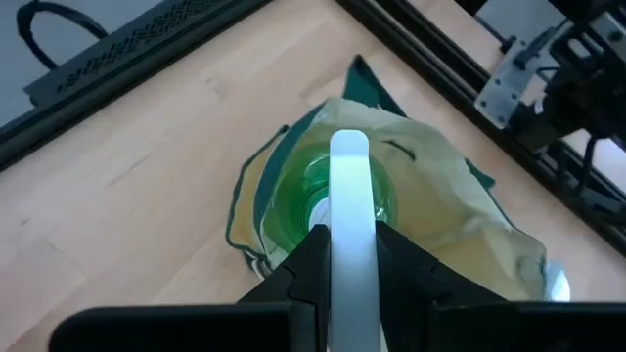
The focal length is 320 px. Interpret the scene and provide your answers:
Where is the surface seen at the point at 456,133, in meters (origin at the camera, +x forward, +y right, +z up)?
(0.411, 0.183, 0.060)

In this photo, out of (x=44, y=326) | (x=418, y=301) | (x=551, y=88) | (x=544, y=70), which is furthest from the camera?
(x=544, y=70)

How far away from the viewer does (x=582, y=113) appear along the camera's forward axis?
13.50 inches

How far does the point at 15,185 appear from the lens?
0.252 meters

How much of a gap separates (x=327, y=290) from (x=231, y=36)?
0.353 metres

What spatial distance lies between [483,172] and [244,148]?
29.8cm

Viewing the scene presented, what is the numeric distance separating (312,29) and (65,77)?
0.268 metres

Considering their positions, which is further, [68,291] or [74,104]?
[74,104]

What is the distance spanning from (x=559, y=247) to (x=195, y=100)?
0.468 m

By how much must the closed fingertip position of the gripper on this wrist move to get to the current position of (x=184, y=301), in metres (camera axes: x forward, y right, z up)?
(0.149, -0.118, -0.081)

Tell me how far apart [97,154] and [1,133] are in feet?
0.211

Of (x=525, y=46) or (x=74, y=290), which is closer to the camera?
(x=74, y=290)

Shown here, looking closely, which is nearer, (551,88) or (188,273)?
(188,273)

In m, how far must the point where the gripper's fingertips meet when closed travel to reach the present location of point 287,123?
0.247

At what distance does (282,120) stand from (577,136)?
1.451ft

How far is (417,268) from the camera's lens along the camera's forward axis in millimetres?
71

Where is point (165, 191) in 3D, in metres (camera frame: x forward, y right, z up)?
(0.283, -0.135, -0.011)

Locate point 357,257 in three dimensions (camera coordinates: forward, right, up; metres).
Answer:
(0.090, 0.012, -0.022)

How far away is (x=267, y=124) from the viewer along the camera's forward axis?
0.335m

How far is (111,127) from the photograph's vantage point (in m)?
0.288

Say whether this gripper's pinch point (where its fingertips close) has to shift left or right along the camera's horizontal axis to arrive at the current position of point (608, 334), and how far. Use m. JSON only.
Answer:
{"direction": "right", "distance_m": 0.023}

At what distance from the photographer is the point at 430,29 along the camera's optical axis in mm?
440

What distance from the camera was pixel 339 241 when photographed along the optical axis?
0.092 meters

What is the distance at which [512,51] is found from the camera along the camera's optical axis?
47.7 cm

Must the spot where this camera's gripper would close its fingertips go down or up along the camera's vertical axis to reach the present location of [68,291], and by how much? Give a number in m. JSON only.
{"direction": "down", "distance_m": 0.067}

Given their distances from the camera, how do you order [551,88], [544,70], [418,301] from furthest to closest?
[544,70]
[551,88]
[418,301]

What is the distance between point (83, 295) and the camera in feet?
0.790
